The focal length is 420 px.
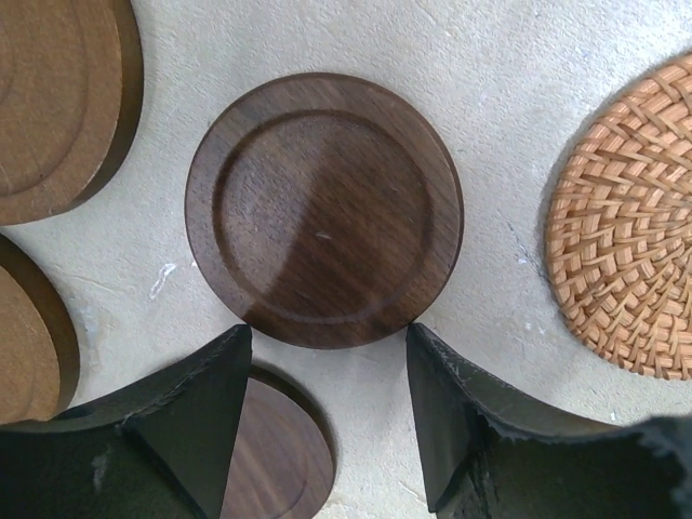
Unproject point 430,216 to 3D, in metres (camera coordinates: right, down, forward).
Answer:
(0.024, -0.014, 0.128)

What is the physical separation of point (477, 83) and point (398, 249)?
0.178 feet

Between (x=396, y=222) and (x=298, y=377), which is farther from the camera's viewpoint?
(x=298, y=377)

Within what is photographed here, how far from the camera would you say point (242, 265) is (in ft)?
0.458

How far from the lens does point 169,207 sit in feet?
0.468

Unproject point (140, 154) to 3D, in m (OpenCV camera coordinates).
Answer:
(-0.070, -0.036, 0.137)

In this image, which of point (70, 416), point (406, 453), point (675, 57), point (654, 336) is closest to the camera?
point (70, 416)

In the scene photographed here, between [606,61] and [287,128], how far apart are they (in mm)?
93

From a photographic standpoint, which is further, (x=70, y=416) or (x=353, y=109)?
(x=353, y=109)

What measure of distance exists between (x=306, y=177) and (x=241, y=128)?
0.024 meters

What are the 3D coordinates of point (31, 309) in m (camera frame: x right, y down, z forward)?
(-0.113, 0.017, 0.147)

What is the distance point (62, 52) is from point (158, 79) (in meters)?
0.026

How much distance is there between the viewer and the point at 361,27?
0.396ft

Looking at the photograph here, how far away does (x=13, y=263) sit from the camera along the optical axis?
0.147 meters

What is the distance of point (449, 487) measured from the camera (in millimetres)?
88

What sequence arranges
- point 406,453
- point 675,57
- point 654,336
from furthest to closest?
point 406,453
point 654,336
point 675,57

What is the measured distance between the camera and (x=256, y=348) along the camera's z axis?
0.158 meters

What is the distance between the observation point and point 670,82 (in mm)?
115

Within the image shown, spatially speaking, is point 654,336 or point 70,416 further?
point 654,336

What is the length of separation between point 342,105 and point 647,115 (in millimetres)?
86

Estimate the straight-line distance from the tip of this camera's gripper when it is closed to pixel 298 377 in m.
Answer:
0.026

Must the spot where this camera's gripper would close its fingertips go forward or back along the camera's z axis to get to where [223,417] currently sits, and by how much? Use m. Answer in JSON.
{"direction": "back", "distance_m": 0.035}

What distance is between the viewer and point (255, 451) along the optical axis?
0.167 meters

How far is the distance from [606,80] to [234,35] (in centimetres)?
10.9

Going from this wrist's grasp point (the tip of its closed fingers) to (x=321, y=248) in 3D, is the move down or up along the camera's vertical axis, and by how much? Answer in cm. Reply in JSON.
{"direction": "up", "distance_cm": 3.0}

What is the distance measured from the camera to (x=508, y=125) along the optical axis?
0.413ft

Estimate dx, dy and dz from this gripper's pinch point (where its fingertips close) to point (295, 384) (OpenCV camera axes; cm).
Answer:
(-1.3, 2.2, 1.4)
